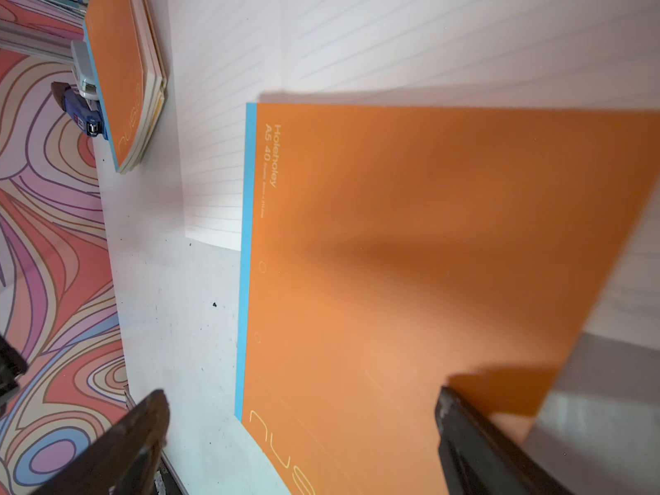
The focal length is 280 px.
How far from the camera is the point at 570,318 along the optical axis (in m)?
0.081

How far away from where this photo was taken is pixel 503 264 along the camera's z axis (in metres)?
0.089

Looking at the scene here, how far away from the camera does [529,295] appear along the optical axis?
8.6 centimetres

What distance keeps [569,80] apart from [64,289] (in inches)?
31.92

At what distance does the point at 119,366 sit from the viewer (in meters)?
0.624

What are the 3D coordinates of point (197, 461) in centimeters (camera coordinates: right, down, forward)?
(-15.8, 23.8, 31.6)

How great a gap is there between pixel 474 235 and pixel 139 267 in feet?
1.483

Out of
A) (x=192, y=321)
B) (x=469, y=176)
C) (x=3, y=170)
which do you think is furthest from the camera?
(x=3, y=170)

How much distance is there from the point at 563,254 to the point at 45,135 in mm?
844

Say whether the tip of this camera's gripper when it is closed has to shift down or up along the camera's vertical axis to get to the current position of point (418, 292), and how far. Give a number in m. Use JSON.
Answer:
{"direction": "up", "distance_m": 0.035}

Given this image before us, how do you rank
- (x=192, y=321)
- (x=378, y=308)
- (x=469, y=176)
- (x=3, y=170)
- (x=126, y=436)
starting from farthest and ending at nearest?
(x=3, y=170) > (x=192, y=321) > (x=378, y=308) > (x=469, y=176) > (x=126, y=436)

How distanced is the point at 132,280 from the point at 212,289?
30.9 centimetres

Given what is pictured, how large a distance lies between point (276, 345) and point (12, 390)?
0.161 metres

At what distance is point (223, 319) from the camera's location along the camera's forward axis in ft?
0.732

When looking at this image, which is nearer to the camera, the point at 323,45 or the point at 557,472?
the point at 557,472

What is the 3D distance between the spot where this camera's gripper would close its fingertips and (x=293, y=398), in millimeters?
77

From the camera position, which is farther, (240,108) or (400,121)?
(240,108)

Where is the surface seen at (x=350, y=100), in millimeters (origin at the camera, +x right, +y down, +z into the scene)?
(8, -56, 114)

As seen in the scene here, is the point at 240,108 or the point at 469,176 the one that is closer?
the point at 469,176

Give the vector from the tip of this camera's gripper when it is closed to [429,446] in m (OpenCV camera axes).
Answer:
(0.046, 0.022, 0.017)

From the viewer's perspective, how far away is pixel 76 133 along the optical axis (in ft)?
1.891

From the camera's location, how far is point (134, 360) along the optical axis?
0.507 metres

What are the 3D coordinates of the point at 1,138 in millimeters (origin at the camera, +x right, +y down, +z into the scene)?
(-654, -202, 491)

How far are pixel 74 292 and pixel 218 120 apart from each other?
25.40 inches

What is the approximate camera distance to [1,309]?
1.595 ft

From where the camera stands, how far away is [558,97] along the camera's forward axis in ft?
0.250

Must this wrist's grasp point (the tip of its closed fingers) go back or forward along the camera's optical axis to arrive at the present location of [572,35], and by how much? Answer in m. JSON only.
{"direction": "back", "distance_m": 0.021}
